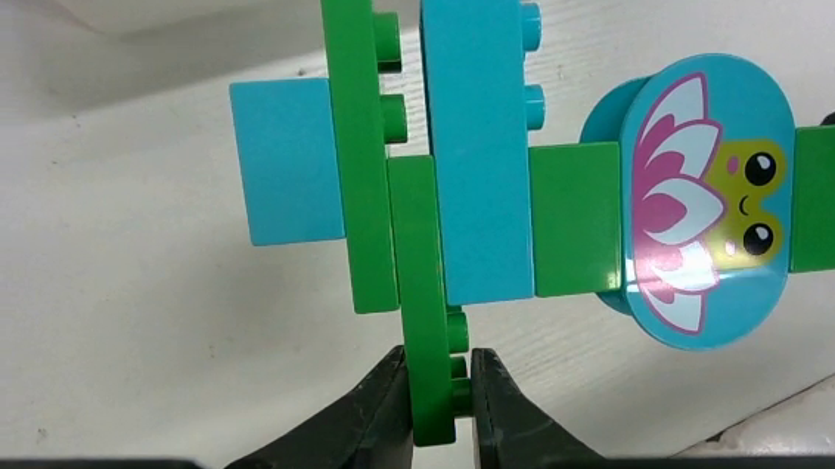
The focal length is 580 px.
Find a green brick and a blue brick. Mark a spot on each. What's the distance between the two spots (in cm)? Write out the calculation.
Green brick: at (576, 177), depth ≈ 11.7 cm
Blue brick: at (283, 126), depth ≈ 10.9 cm
Gap across the image ≈ 5.7 cm
Depth gap = 11.7 - 10.9 = 0.8 cm
Total distance = √(gap across the image² + depth gap²) = √(5.7² + 0.8²) = 5.8 cm
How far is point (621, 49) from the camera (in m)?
0.266
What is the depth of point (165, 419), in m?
0.215
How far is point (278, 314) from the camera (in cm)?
22.6
